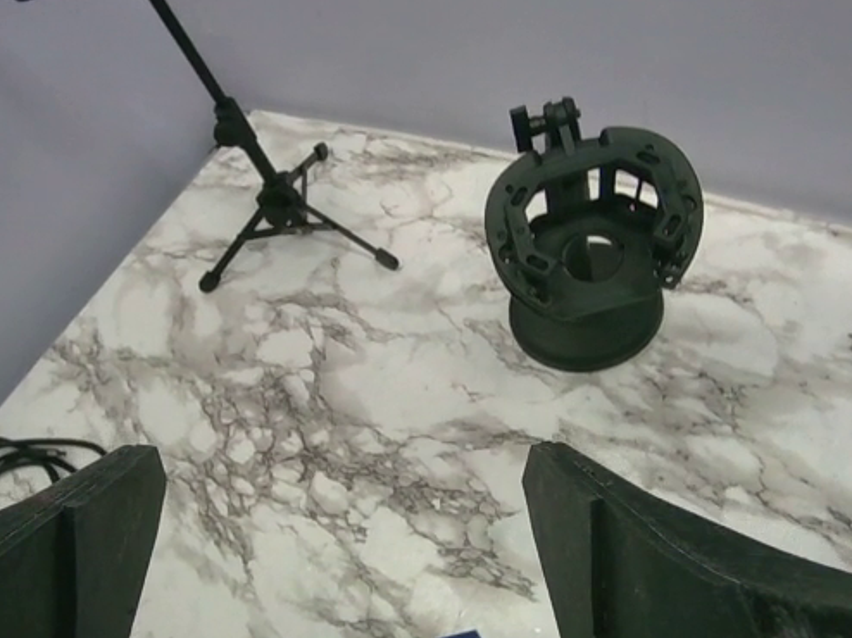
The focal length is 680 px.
Does the round black cage-like shock mount located at (594, 221) fit in 0.2 m of space side to side? Write 1 for yes and 0 for no.
Answer:
1
depth check: the round black cage-like shock mount located at (594, 221) vs the thin black tripod boom stand, which is farther
Answer:
The thin black tripod boom stand.
